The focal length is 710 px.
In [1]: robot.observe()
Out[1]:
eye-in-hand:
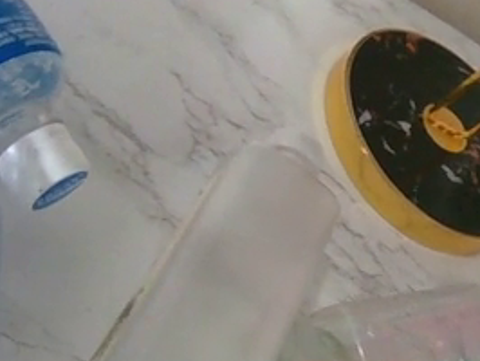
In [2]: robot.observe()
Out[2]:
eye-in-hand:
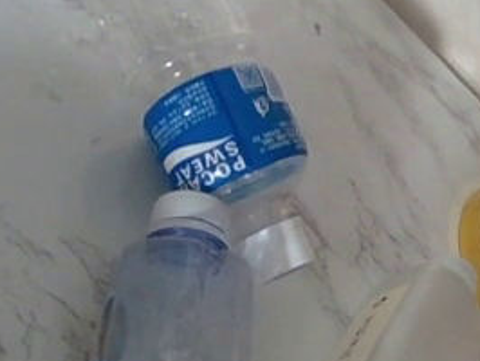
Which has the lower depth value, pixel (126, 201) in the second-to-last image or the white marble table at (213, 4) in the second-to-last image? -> pixel (126, 201) in the second-to-last image
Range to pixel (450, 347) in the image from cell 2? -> 0.319m
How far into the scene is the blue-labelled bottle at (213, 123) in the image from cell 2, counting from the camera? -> 0.291m
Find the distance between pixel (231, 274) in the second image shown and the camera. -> 0.265m
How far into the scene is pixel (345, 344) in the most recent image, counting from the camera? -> 0.328m
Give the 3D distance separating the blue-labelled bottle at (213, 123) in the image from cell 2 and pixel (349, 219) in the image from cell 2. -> 0.138m
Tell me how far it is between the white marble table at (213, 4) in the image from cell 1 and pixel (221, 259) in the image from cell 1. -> 0.199m
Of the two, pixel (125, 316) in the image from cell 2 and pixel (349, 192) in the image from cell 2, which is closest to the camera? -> pixel (125, 316) in the image from cell 2
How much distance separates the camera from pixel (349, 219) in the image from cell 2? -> 0.399m
